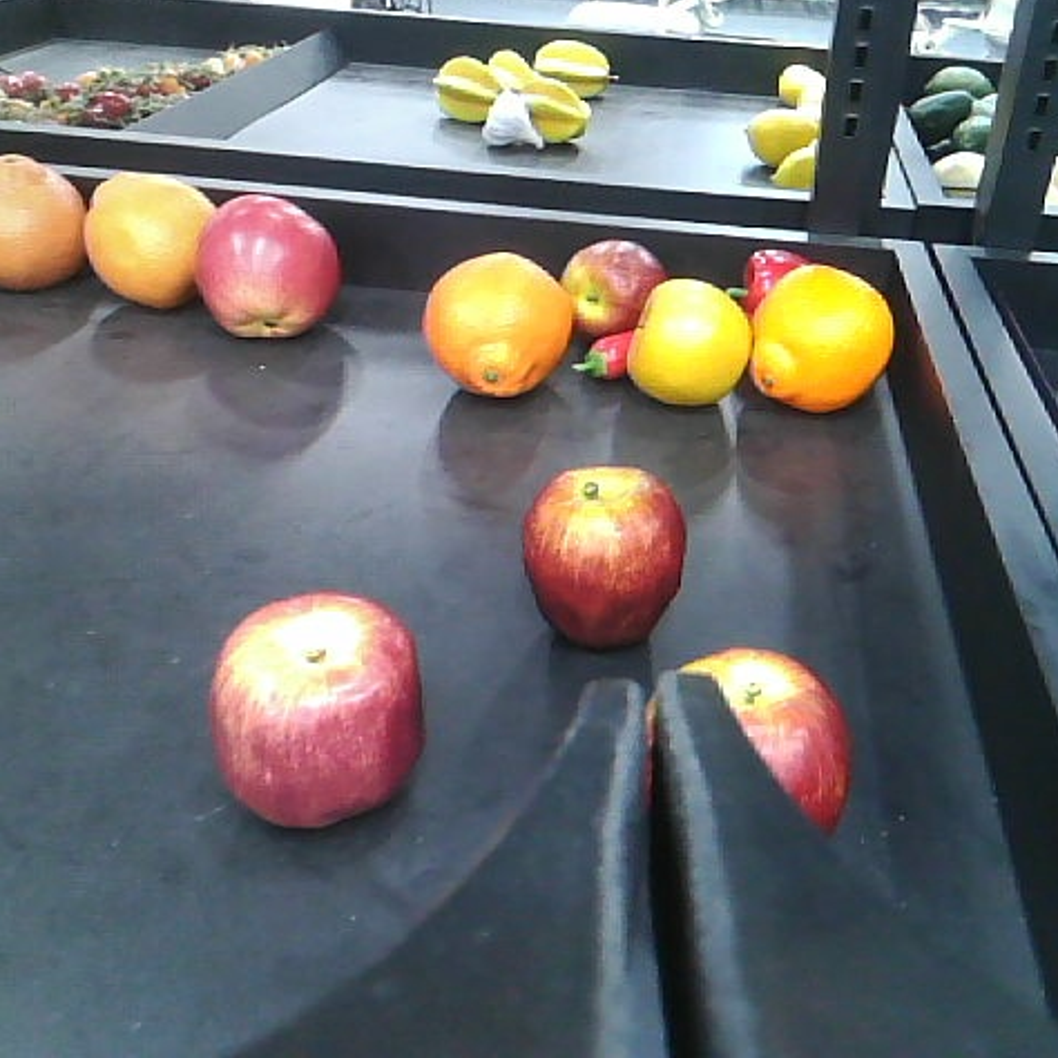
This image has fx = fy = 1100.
Does the yellow fruit located at (690, 340) fit in 20 cm of space side to side? Reply YES or NO. YES.
distance from camera to the yellow fruit located at (690, 340) in centimetres? Digits only. 70
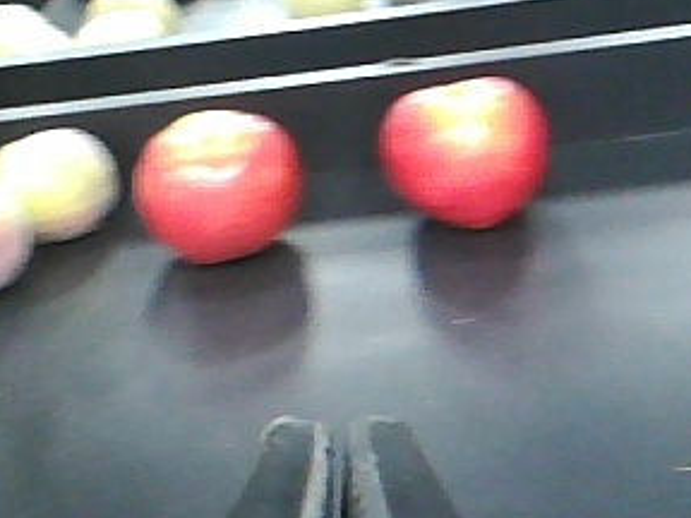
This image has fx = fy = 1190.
Does the neighbour apple located at (219, 183) fit in 5 cm of space side to side? Reply YES or NO. NO.
distance from camera to the bright apple located at (461, 147) in centimetres? Digits only. 71
